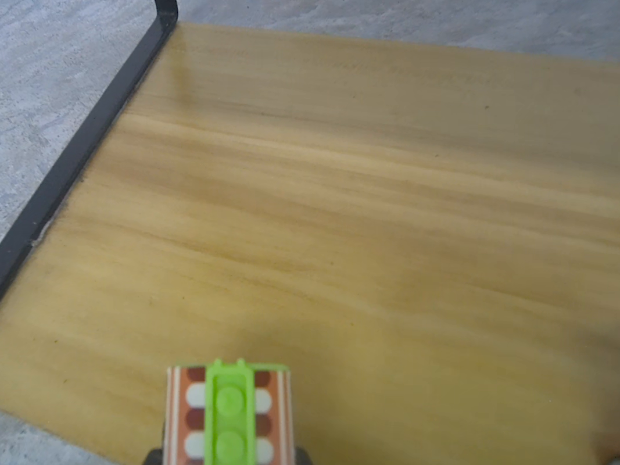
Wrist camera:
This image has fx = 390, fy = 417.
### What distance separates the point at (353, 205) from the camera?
It's roughly 149mm from the lens.

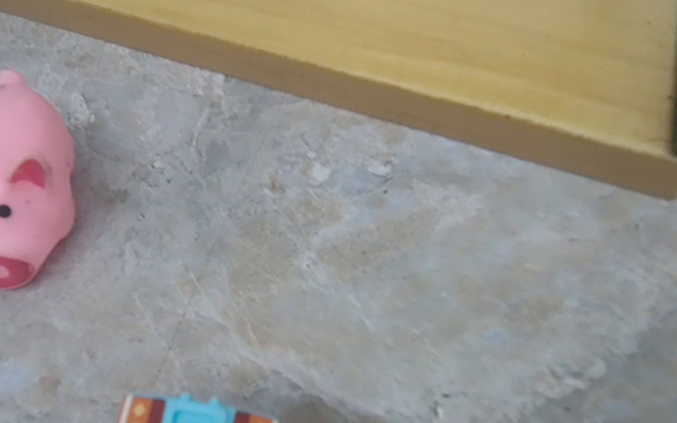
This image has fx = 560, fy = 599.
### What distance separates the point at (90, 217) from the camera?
It's roughly 142mm from the lens.

